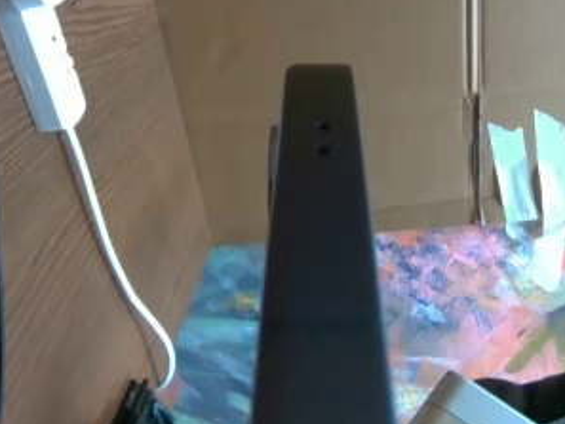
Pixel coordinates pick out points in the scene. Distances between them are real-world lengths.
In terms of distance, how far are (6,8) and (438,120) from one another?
0.616 m

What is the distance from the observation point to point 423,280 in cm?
106.1

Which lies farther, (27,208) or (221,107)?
(221,107)

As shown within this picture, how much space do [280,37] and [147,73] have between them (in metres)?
0.197

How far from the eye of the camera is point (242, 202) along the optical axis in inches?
40.14

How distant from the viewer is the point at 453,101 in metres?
0.910

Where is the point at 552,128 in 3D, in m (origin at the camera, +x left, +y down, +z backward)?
(-0.407, -0.126, -0.909)

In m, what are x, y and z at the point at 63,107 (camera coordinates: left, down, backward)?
(0.186, -0.089, -0.549)

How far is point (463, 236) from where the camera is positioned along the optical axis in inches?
39.78

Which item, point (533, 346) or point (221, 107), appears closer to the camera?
point (221, 107)

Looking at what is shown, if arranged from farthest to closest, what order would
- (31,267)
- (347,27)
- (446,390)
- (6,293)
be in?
(347,27) → (31,267) → (6,293) → (446,390)

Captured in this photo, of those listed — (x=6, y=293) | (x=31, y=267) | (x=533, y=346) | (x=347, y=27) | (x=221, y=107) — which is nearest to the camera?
(x=6, y=293)

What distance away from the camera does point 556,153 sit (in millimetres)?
925

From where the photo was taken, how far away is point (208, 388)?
3.941 feet

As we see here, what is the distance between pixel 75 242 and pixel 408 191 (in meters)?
0.555

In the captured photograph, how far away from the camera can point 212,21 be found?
0.895 metres

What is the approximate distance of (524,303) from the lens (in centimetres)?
105.5

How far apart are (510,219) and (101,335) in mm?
667

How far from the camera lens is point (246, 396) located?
1204mm

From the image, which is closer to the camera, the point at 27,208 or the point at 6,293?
the point at 6,293

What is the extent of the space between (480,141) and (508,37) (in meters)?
0.156

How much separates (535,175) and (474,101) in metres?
0.158

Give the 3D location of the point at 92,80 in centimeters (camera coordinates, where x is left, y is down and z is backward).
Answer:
(19.7, -13.6, -67.0)
